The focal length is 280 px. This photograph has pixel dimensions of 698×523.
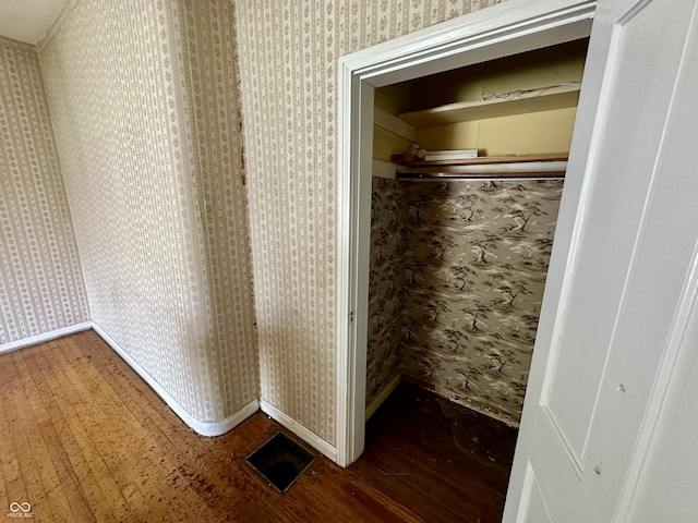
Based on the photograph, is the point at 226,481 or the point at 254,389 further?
the point at 254,389

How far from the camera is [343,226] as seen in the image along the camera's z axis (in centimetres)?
129

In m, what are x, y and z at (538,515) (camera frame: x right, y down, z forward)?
(0.48, 0.65, 0.71)

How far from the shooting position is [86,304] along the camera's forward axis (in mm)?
2980

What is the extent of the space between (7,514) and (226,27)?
2.61m

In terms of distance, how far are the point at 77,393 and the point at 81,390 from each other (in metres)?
0.04

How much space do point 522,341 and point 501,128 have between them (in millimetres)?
1380

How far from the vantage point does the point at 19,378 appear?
2.24 m

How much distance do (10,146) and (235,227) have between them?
2461 millimetres

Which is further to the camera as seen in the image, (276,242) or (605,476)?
(276,242)

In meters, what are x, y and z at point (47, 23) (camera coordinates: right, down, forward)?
(-2.25, -1.78, 2.07)

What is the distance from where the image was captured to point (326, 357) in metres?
1.53

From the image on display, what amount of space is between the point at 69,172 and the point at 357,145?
116 inches

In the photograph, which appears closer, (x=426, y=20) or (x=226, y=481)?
(x=426, y=20)

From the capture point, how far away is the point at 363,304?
4.66 feet

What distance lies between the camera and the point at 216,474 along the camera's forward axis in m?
1.54

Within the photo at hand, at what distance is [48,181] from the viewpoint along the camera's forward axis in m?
2.61

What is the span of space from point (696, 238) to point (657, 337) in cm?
15

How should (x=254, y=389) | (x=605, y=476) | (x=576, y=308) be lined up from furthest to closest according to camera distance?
(x=254, y=389), (x=576, y=308), (x=605, y=476)

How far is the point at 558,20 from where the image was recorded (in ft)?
2.45

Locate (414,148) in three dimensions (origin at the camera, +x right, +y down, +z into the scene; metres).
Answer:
(0.46, -0.79, 1.93)

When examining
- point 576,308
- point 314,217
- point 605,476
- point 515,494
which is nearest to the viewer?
point 605,476

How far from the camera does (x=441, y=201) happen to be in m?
1.95
